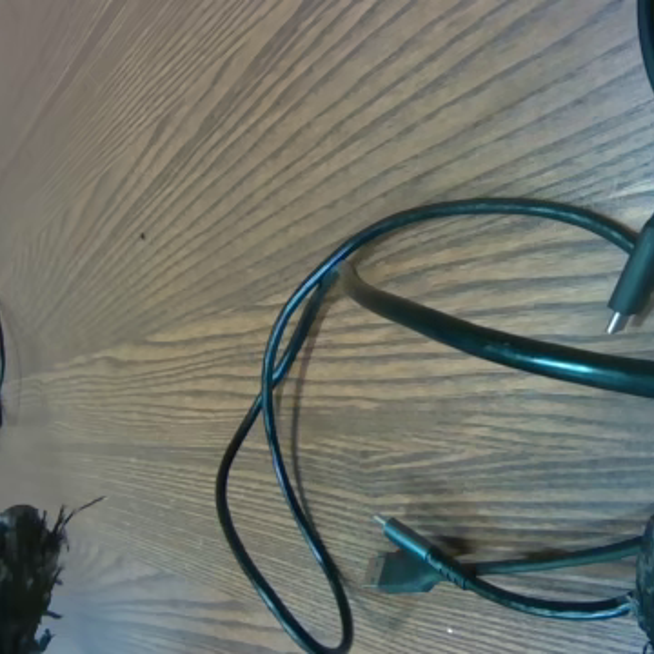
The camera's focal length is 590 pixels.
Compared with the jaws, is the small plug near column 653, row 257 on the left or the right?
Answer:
Right.
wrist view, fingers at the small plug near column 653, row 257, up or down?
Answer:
Up.
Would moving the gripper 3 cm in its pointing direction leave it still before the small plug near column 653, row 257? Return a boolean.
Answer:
True
